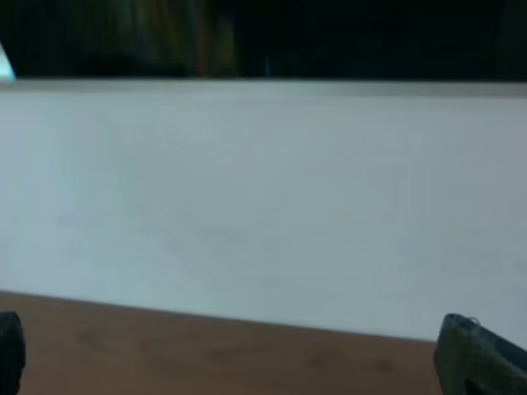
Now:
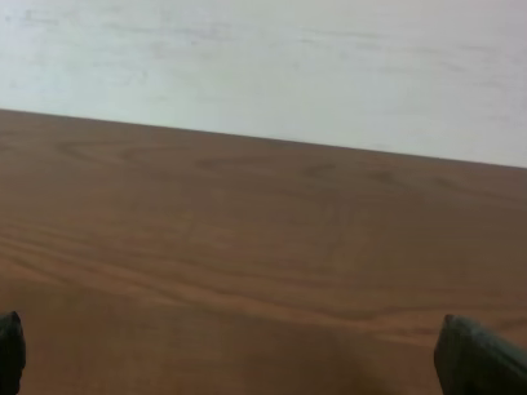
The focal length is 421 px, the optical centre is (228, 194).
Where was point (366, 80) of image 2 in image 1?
[360, 273]
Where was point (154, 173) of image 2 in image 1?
[171, 367]
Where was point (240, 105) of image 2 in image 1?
[249, 293]
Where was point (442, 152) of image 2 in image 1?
hidden
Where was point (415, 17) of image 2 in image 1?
[395, 222]
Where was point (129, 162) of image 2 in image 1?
[148, 354]
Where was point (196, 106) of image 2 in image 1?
[210, 294]
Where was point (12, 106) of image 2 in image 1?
[43, 291]
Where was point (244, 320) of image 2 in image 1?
out of view
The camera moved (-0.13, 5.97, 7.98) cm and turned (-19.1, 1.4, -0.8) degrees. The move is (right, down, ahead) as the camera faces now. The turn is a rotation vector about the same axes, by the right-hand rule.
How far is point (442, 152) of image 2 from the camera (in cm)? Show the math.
In image 1: hidden, so can't triangulate
Estimated depth ≈ 58.1 cm
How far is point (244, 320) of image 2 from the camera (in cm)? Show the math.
In image 1: out of view, so can't triangulate
Estimated depth ≈ 31.3 cm
